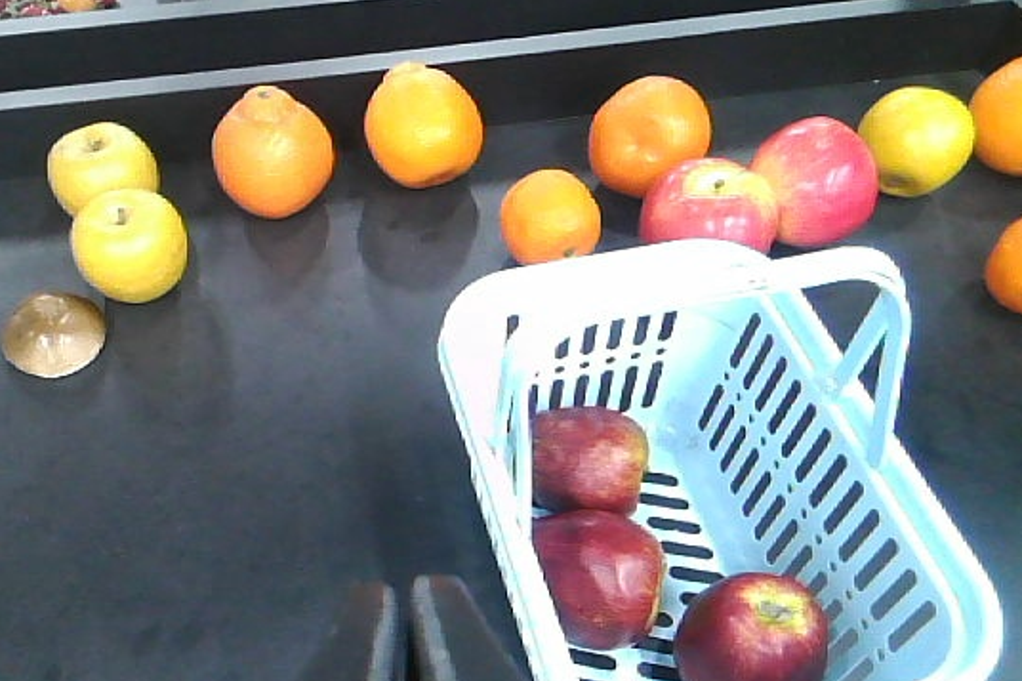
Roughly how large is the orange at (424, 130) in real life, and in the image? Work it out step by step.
Real span ≈ 9.5 cm
Edge pixels: (379, 85), (466, 171)
Span in the image = sqrt((466 - 379)^2 + (171 - 85)^2) = 122 px
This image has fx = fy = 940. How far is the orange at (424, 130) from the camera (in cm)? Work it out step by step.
Depth = focal length * real span / span in the image = 940 * 9.5 / 122 = 73.2 cm
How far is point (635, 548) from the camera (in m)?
0.504
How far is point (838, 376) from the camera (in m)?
0.470
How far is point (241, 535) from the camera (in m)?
0.593
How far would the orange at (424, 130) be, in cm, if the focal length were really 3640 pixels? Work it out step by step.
Depth = focal length * real span / span in the image = 3640 * 9.5 / 122 = 283.4 cm
